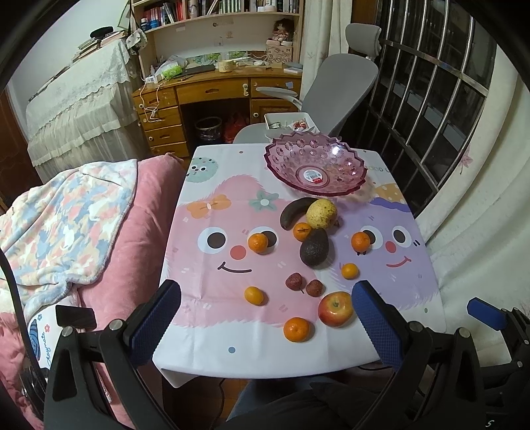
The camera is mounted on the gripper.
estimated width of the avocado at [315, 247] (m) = 0.055
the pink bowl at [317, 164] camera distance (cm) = 58.5
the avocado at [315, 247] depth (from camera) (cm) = 37.7
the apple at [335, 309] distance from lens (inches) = 12.2
